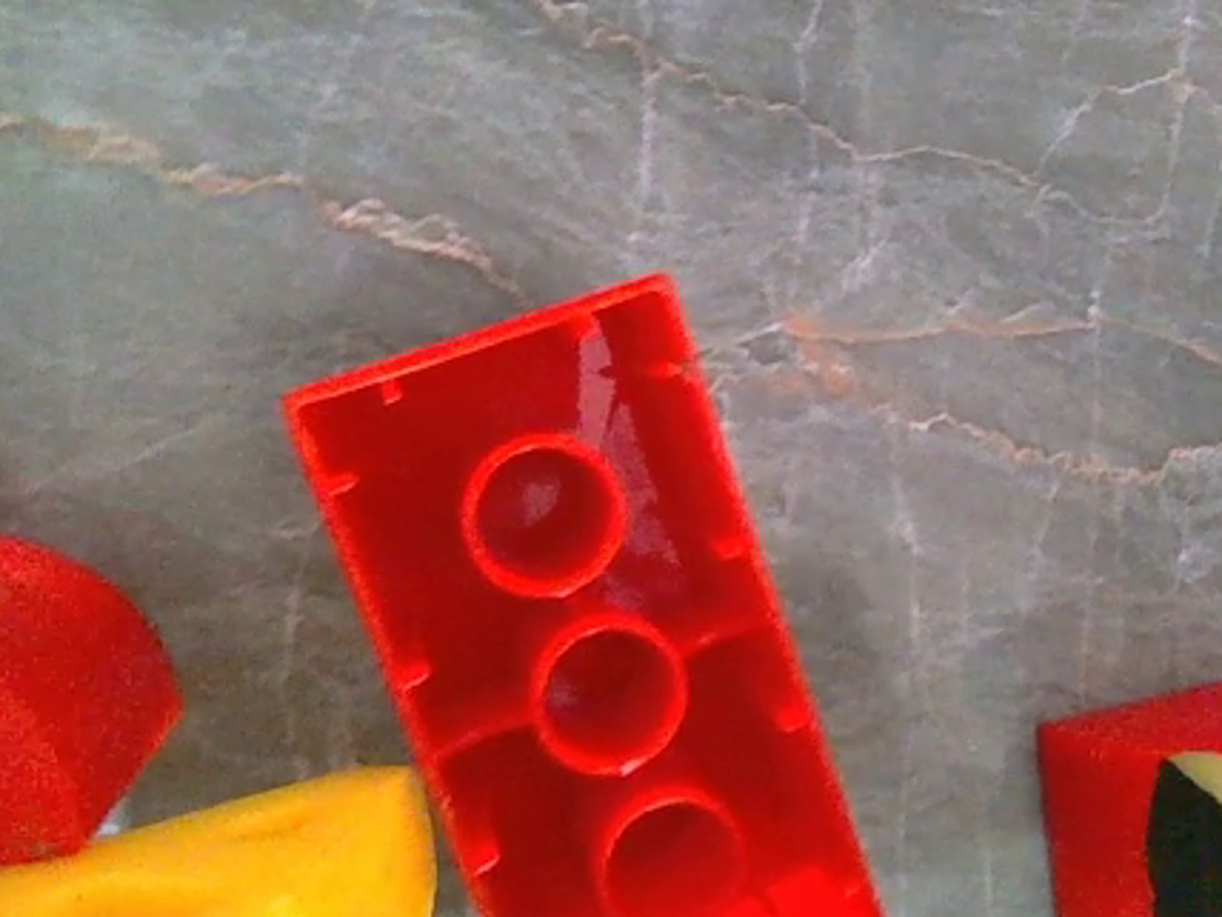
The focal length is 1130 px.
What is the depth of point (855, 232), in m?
0.121
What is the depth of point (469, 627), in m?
0.095
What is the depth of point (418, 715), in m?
0.088
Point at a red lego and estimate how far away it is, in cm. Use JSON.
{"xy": [526, 484], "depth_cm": 9.7}
